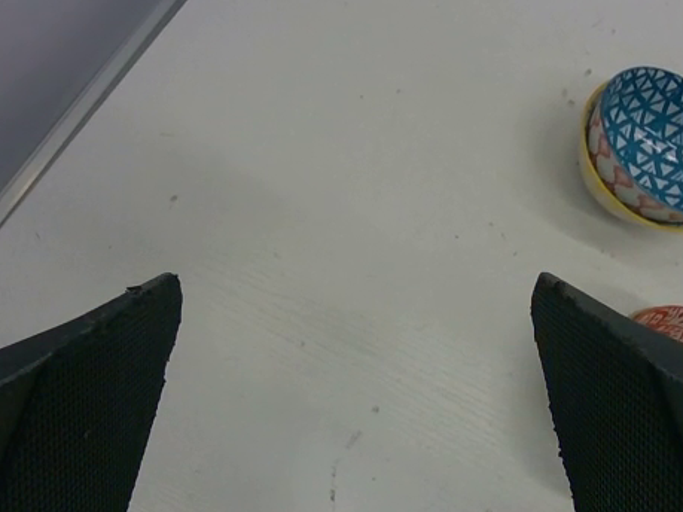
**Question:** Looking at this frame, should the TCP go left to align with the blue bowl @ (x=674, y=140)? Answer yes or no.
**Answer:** No

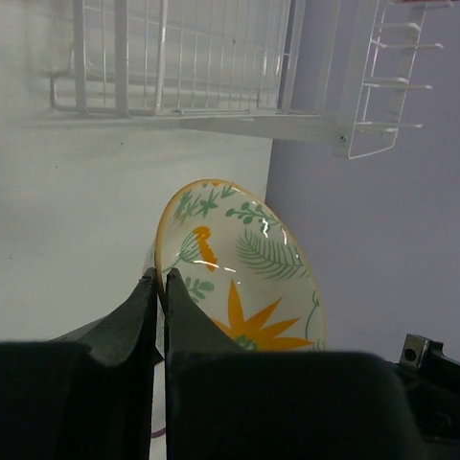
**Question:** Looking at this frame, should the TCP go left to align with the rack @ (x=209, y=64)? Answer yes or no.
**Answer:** No

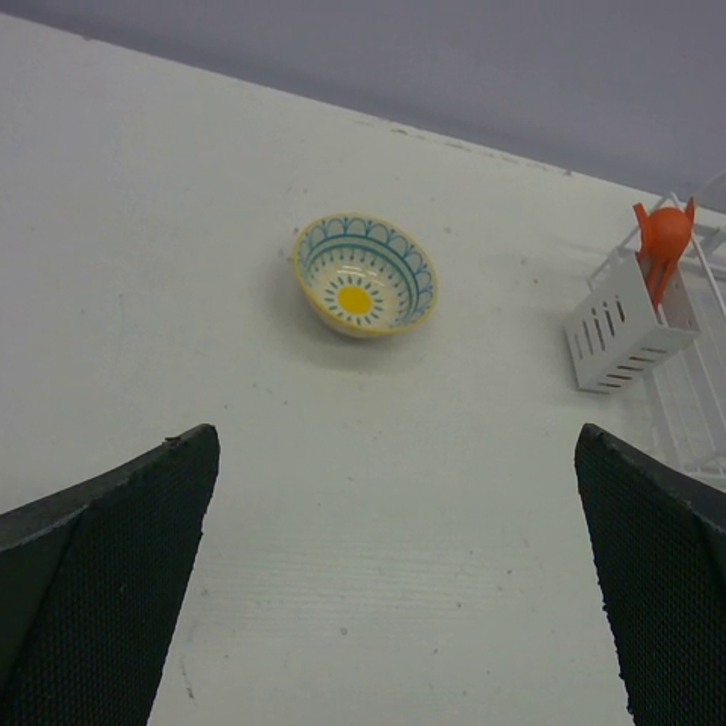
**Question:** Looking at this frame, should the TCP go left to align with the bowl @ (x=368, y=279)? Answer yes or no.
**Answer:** Yes

